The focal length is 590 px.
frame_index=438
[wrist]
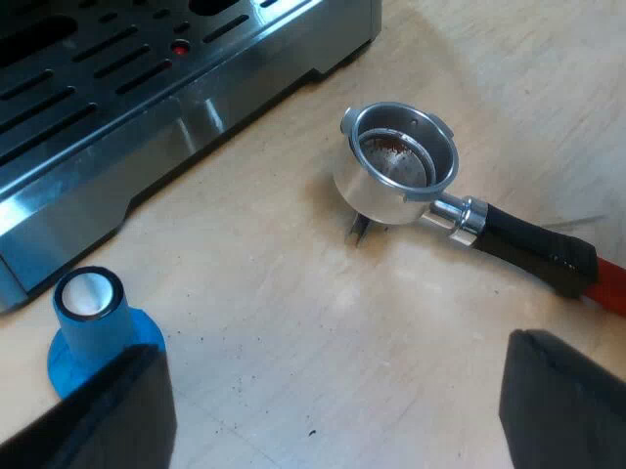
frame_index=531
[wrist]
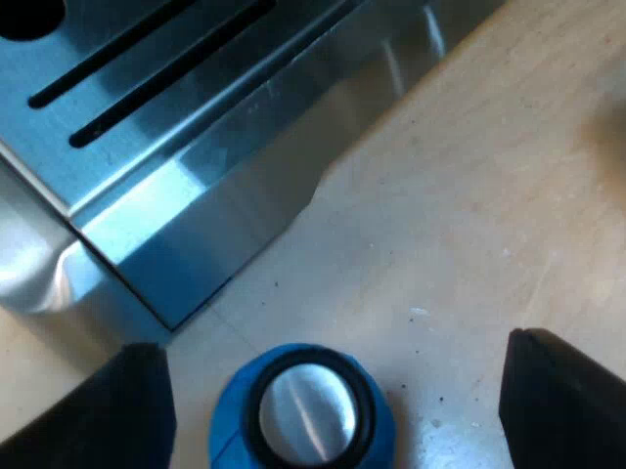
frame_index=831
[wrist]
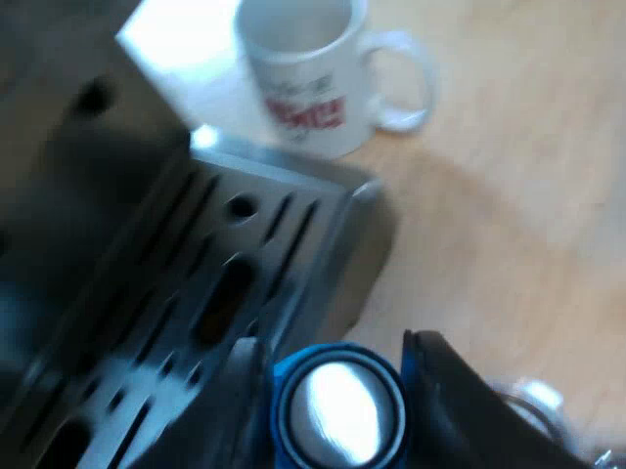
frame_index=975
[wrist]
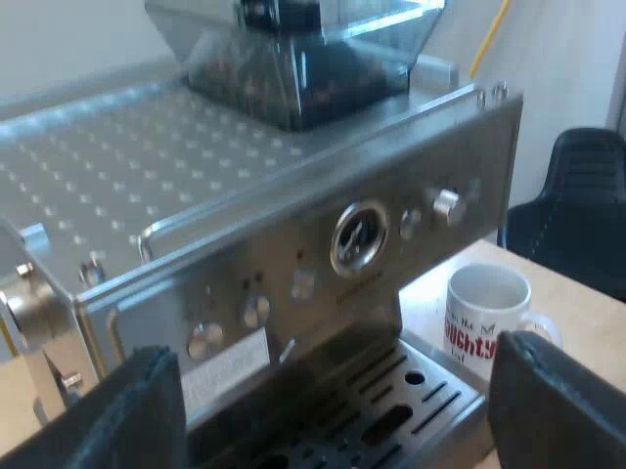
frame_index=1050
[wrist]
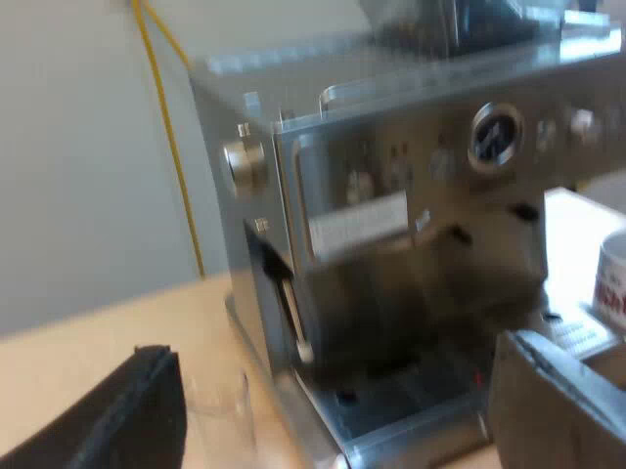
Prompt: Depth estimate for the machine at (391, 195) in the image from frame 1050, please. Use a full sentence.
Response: Measured from the camera, the machine at (391, 195) in the image from frame 1050 is 386 millimeters away.

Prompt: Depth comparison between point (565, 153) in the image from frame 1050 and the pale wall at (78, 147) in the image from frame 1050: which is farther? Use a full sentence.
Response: When point (565, 153) in the image from frame 1050 and the pale wall at (78, 147) in the image from frame 1050 are compared by camera distance, the farther is the pale wall at (78, 147) in the image from frame 1050.

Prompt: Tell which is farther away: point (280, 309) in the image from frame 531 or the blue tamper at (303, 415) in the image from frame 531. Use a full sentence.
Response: Checking point (280, 309) in the image from frame 531 against the blue tamper at (303, 415) in the image from frame 531, the farther from the camera turns out to be point (280, 309) in the image from frame 531.

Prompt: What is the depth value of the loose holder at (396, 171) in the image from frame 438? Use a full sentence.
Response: Looking through the camera, the loose holder at (396, 171) in the image from frame 438 is about 319 millimeters away.

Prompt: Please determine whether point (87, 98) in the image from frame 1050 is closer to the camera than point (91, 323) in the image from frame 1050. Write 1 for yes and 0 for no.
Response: 0

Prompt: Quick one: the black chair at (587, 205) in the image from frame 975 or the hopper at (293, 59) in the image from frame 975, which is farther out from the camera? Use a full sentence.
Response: Depth comparison of the hopper at (293, 59) in the image from frame 975 and the black chair at (587, 205) in the image from frame 975: the farther is the black chair.

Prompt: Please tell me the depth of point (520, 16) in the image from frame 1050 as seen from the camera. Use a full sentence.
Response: Measured from the camera, point (520, 16) in the image from frame 1050 is 446 millimeters away.

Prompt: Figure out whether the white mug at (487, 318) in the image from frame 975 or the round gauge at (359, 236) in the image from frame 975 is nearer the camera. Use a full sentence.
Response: Of the round gauge at (359, 236) in the image from frame 975 and the white mug at (487, 318) in the image from frame 975, nearest the camera position is the round gauge.

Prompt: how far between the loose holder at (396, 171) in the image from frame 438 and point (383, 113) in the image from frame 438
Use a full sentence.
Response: The Euclidean distance from the loose holder at (396, 171) in the image from frame 438 to point (383, 113) in the image from frame 438 measures 31 millimeters.

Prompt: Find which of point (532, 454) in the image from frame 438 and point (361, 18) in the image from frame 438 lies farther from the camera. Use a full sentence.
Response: Of point (532, 454) in the image from frame 438 and point (361, 18) in the image from frame 438, the one farther from the camera is point (361, 18) in the image from frame 438.

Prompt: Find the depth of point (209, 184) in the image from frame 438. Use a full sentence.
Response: Point (209, 184) in the image from frame 438 sits 347 millimeters from the camera.

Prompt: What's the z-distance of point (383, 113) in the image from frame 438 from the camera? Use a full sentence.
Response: Relative to the camera, point (383, 113) in the image from frame 438 sits at a depth of 315 millimeters.

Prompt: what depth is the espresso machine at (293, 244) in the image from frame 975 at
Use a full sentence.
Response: The photo places the espresso machine at (293, 244) in the image from frame 975 at a depth of 299 millimeters.

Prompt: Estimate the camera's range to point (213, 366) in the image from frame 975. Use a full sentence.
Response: Point (213, 366) in the image from frame 975 appears at a camera distance of 294 millimeters.

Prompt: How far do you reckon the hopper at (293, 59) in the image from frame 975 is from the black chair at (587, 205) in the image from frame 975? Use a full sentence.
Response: In the real scene, the hopper at (293, 59) in the image from frame 975 and the black chair at (587, 205) in the image from frame 975 are separated by 1039 millimeters, point to point.

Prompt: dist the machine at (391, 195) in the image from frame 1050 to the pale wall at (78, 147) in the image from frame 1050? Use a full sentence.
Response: distance from the machine at (391, 195) in the image from frame 1050 to the pale wall at (78, 147) in the image from frame 1050 is roughly 802 millimeters

